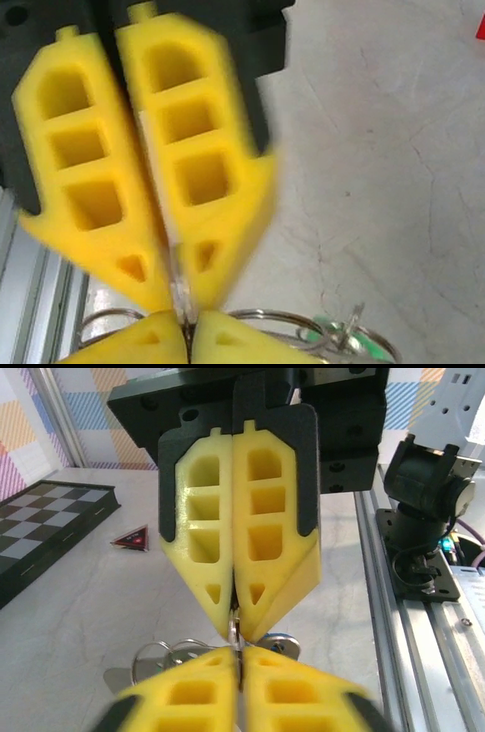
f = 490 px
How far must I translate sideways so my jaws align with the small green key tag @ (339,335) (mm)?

right by 87

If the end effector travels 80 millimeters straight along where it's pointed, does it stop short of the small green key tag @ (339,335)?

Yes

